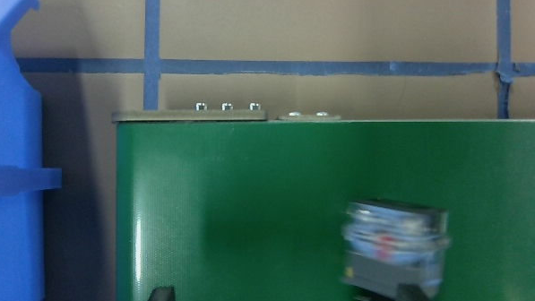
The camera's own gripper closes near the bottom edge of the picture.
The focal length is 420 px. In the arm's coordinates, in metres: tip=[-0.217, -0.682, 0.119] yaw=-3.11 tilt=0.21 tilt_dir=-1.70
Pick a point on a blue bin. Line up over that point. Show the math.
Blue bin: pixel (4, 176)
Going straight down, the gripper lands at: (273, 274)
Offset right in the image ~ -0.134 m
Offset up in the image ~ 0.051 m
Image right, in the arm's axes = (cos(yaw), sin(yaw)) = (cos(-3.11), sin(-3.11)) = (-1.000, -0.032)
Image up, in the arm's axes = (-sin(yaw), cos(yaw)) = (0.032, -1.000)
Move = offset right * image right + offset up * image up = -0.134 * (-1.000, -0.032) + 0.051 * (0.032, -1.000) = (0.136, -0.047) m
Target = tip + move = (-0.217, -0.682) + (0.136, -0.047) = (-0.081, -0.729) m
Distance to move = sqrt(0.136**2 + (-0.047)**2) = 0.144 m
Already lined up (within 0.02 m)? 0.144 >= 0.02, so no
